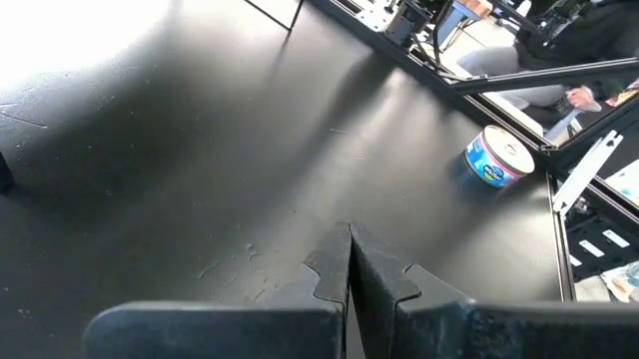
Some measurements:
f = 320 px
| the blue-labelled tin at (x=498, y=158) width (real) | 3 inches. |
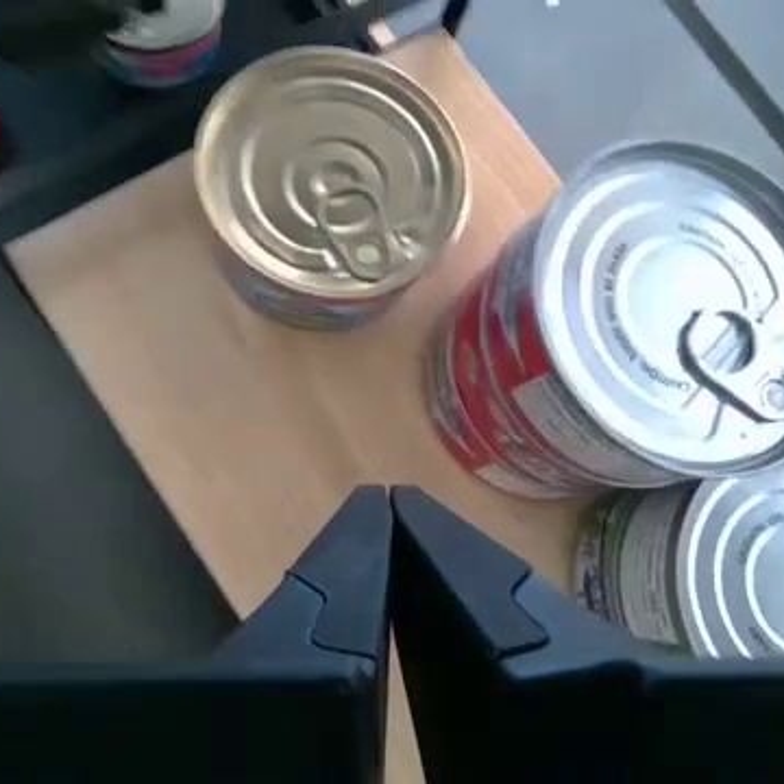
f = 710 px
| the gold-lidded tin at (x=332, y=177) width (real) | 3 inches. |
